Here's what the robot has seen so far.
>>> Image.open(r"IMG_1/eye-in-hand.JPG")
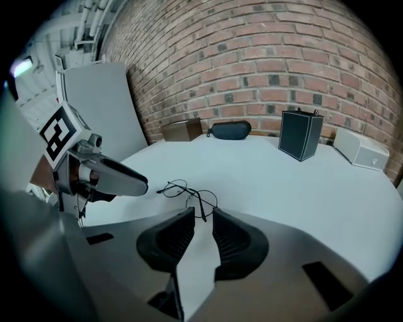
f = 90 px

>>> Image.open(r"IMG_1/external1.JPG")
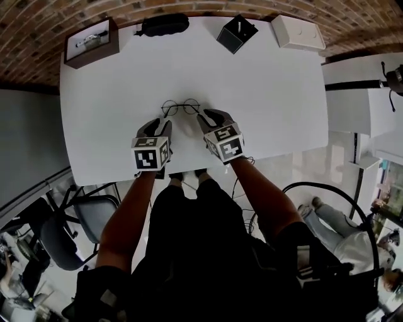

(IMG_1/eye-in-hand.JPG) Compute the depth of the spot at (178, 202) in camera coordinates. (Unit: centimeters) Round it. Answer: 17 centimetres.
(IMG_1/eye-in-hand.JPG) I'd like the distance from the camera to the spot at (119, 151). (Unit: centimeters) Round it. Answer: 61 centimetres.
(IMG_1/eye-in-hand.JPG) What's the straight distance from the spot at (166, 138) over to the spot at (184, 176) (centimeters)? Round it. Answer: 39 centimetres.
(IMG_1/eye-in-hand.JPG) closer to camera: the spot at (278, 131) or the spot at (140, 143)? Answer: The spot at (278, 131).
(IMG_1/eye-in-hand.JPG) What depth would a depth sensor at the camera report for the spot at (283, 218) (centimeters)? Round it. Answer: 10 centimetres.
